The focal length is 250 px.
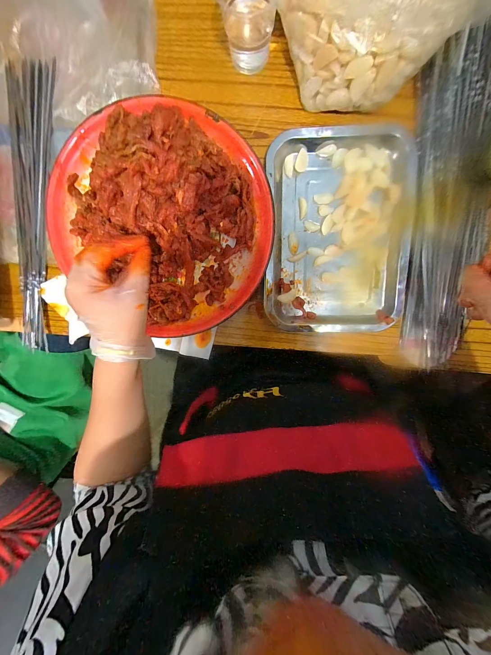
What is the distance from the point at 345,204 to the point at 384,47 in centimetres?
14.5

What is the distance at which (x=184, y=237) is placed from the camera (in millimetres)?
323

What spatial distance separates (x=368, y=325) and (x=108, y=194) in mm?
373

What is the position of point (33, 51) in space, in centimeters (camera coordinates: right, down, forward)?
(-27.0, -35.2, 31.8)

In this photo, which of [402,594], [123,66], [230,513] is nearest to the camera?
[402,594]

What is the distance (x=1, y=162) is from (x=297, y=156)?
40.2 cm

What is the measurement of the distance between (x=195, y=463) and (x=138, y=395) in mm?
117

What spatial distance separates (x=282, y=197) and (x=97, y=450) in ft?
1.269

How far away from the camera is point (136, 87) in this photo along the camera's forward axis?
318 millimetres

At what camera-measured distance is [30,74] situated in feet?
1.063

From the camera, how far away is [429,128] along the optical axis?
32.3 cm

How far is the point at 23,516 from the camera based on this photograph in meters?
0.450

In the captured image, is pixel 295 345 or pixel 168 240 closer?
pixel 168 240

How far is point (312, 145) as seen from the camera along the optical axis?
0.323 meters

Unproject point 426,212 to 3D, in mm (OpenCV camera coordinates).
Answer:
(242, -154, 334)

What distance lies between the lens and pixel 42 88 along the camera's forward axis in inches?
12.82

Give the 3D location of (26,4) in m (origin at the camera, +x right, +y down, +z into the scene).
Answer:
(-0.267, -0.394, 0.305)

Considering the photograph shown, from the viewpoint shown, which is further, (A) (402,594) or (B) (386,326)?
(B) (386,326)

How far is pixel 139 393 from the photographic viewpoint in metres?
0.298

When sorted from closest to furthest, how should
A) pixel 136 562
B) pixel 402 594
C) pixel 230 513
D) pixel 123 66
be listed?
pixel 402 594 < pixel 136 562 < pixel 230 513 < pixel 123 66

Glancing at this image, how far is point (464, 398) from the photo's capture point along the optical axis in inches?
18.50

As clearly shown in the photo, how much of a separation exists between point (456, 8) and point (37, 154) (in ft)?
1.605

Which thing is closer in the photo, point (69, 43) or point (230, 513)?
point (230, 513)
